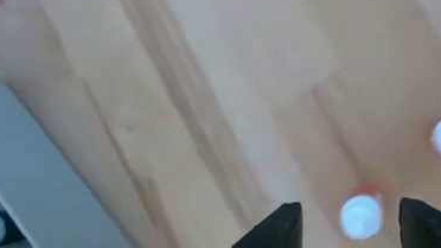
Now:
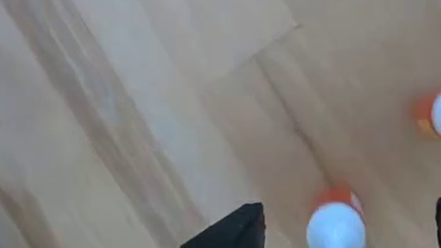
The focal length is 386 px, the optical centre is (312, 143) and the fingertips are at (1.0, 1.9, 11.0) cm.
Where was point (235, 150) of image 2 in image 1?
[295, 155]
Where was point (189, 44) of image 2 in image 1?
[265, 78]
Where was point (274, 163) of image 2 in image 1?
[322, 166]
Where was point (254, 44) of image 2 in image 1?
[311, 79]
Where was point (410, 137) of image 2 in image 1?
[423, 151]
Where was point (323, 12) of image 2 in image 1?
[361, 58]
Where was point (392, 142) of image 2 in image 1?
[410, 155]
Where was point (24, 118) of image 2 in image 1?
[152, 127]
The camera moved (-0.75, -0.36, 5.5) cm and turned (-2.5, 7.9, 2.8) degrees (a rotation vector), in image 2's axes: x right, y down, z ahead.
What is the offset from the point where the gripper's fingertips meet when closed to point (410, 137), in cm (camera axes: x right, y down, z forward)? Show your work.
In image 1: (423, 151)
Lens distortion: small
Without the rotation = (423, 151) rotated by (2.5, -7.9, -2.8) degrees = (367, 130)
Disparity in x = 367 − 410 = -43 px
Pixels from centre = 367 − 312 = 55 px
Depth = (focal length × move right − pixels from centre × move ahead) / disparity = (386 × (-0.75) − 55 × 5.5) / (-43) = (-289.5 − 302.5) / (-43) = -592 / (-43) = 13.8 cm
Right of the camera = (x − centre x) × depth / focal length = (410 − 312) × 13.8 / 386 = 3.5 cm
Down from the camera = (y − centre y) × depth / focal length = (137 − 143) × 13.8 / 386 = -0.2 cm
From the fingertips = (right, down, depth) − fingertips = (3.5, -0.2, 13.8) − (1.0, 1.9, 11.0) = (2.5, -2.1, 2.8) cm
Would closing now pinch that exact spot? no
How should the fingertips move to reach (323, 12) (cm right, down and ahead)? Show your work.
In image 1: (361, 58)
Lens distortion: small
Without the rotation = (361, 58) rotated by (2.5, -7.9, -2.8) degrees = (303, 40)
Disparity in y = 40 − 12 = 28 px
Pixels from centre = 40 − 143 = -103 px
Depth = (focal length × move down − pixels from centre × move ahead) / disparity = (386 × (-0.36) − (-103) × 5.5) / 28 = (-138.96 − (-566.5)) / 28 = 427.54 / 28 = 15.3 cm
Right of the camera = (x − centre x) × depth / focal length = (323 − 312) × 15.3 / 386 = 0.4 cm
Down from the camera = (y − centre y) × depth / focal length = (12 − 143) × 15.3 / 386 = -5.2 cm
From the fingertips = (right, down, depth) − fingertips = (0.4, -5.2, 15.3) − (1.0, 1.9, 11.0) = (-0.6, -7.1, 4.3) cm
Would closing now pinch that exact spot? no
